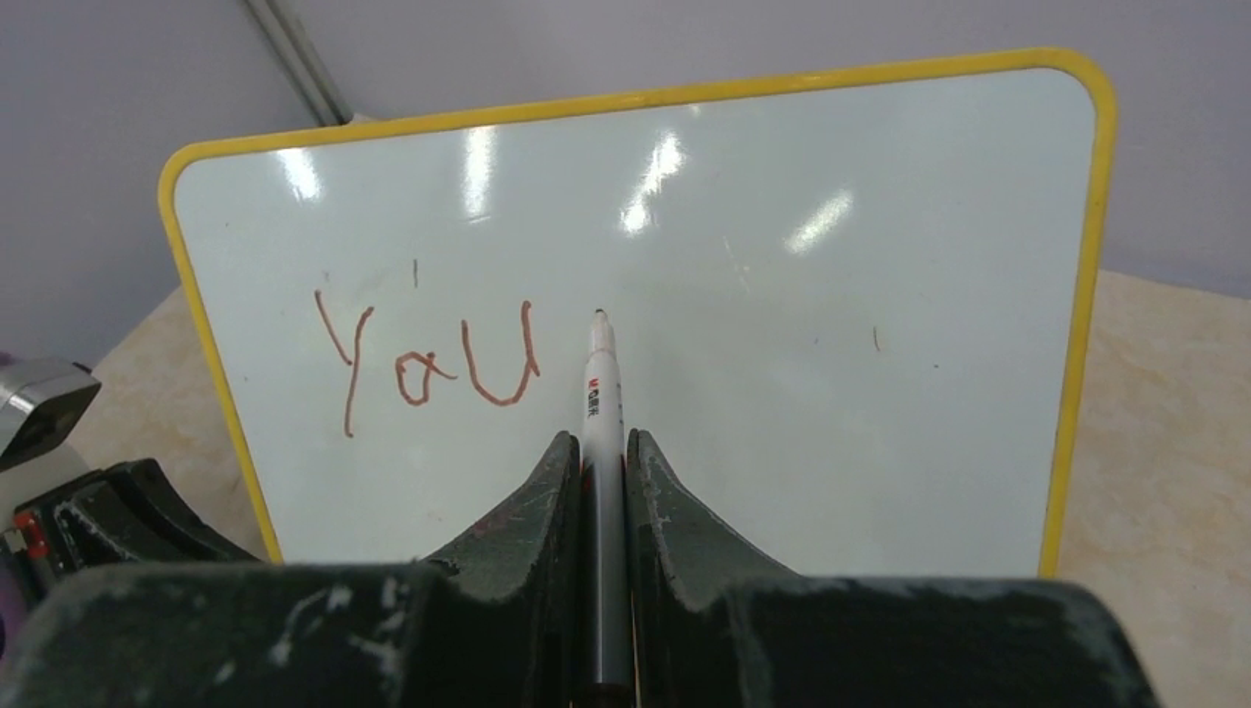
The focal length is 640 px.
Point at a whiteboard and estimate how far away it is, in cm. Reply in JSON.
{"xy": [822, 229], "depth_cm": 22.5}
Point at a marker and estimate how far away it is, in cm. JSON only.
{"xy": [605, 601], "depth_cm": 9.4}
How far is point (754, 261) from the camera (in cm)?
23.2
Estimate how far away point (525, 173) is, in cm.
23.3
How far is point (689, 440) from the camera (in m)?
0.259
